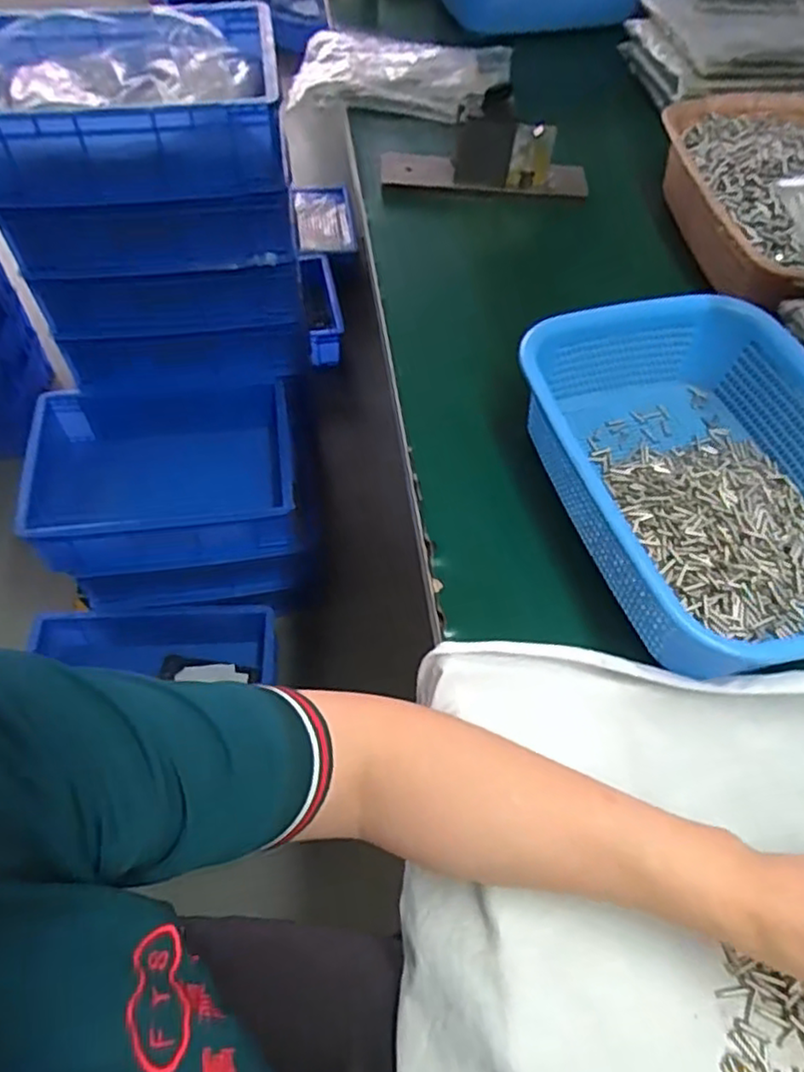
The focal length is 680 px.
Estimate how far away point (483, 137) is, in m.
0.66
